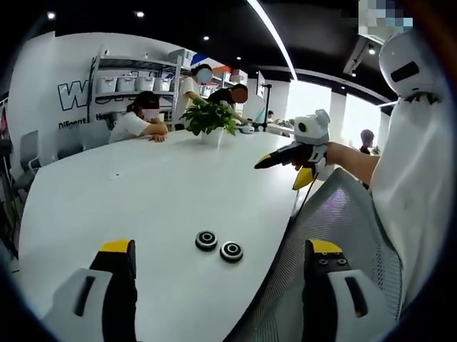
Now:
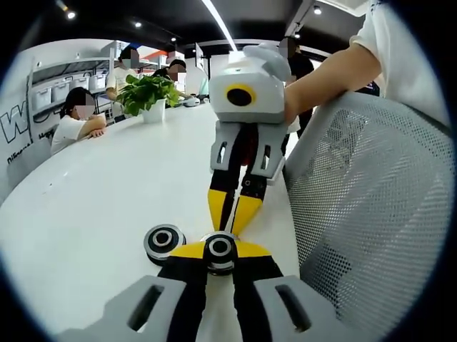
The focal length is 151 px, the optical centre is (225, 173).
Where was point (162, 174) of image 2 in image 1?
[213, 199]
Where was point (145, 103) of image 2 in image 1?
[206, 127]
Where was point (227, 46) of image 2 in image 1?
[288, 74]
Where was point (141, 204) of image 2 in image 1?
[196, 215]
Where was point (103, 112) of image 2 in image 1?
[163, 113]
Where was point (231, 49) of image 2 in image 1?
[292, 78]
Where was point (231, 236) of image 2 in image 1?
[239, 245]
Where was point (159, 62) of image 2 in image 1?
[223, 78]
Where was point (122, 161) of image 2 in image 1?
[184, 178]
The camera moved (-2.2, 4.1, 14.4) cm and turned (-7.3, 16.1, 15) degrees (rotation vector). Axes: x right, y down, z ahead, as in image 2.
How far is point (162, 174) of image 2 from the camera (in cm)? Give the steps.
Match in image 1: (213, 199)
Lens distortion: small
Without the rotation = (213, 199) rotated by (7.3, -16.1, -15) degrees = (174, 189)
Disparity in y = 189 − 174 = 15 px
Pixels from centre = 189 − 173 = 16 px
Depth = (focal length × move down − pixels from centre × move ahead) / disparity = (151 × 4.1 − 16 × 14.4) / 15 = (619.1 − 230.4) / 15 = 388.7 / 15 = 25.9 cm
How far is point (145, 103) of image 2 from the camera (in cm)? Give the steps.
Match in image 1: (206, 127)
Lens distortion: too large to triangulate
Depth by eye ≈ 65.0 cm
